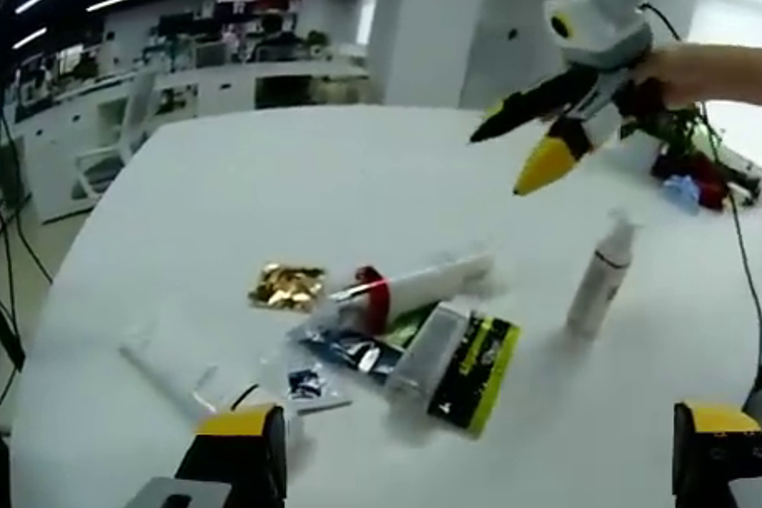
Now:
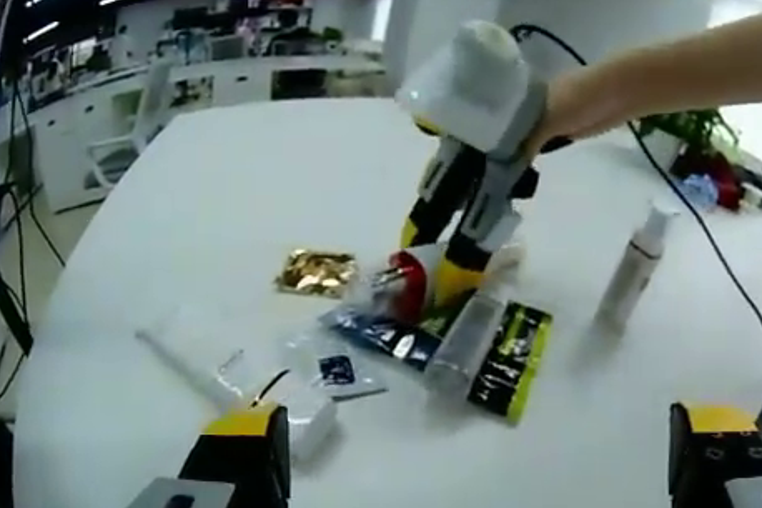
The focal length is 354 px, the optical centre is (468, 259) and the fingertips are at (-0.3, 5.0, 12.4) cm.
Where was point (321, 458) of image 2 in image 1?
[294, 467]
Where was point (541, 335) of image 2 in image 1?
[506, 346]
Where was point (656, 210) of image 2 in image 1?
[622, 221]
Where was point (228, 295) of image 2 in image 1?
[205, 311]
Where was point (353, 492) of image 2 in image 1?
[321, 499]
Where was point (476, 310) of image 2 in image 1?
[438, 323]
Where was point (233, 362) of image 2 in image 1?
[207, 378]
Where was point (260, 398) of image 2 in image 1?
[231, 412]
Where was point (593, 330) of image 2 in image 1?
[559, 340]
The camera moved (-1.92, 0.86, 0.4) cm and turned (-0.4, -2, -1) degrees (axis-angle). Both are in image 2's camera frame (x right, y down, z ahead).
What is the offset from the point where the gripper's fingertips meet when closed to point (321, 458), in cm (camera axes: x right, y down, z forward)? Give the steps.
In image 1: (294, 467)
Lens distortion: too large to triangulate
Estimated depth: about 16.4 cm
Right of the camera: about -8.3 cm
Down from the camera: about 11.2 cm
Offset = (right, down, depth) - fingertips = (-8.3, 11.2, 16.4) - (-0.3, 5.0, 12.4) = (-8.0, 6.2, 4.0) cm
If I closed now, would that point be between the fingertips? no
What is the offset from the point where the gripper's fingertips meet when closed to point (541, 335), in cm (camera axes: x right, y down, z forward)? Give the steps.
In image 1: (506, 346)
Lens distortion: too large to triangulate
Estimated depth: about 28.1 cm
Right of the camera: about 6.0 cm
Down from the camera: about 6.2 cm
Offset = (right, down, depth) - fingertips = (6.0, 6.2, 28.1) - (-0.3, 5.0, 12.4) = (6.3, 1.2, 15.7) cm
If I closed now, would that point be between the fingertips? no
